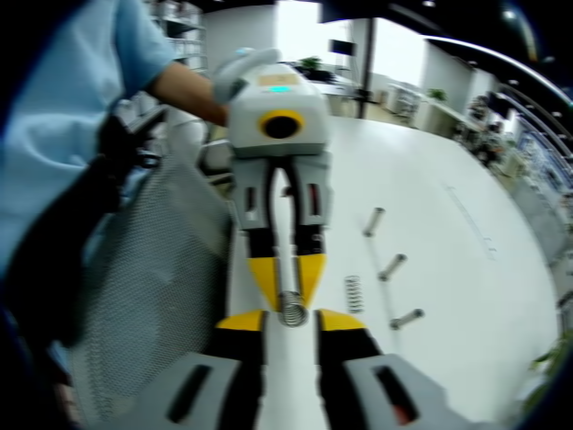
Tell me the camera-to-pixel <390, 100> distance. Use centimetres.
339.5 centimetres

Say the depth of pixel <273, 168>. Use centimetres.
16.4 centimetres

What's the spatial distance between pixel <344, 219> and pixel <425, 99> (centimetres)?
386.7 centimetres

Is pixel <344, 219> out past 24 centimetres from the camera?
yes

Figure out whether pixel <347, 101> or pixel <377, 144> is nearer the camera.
pixel <377, 144>

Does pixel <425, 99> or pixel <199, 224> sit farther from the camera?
pixel <425, 99>

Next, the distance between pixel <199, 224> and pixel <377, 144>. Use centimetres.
58.1 centimetres

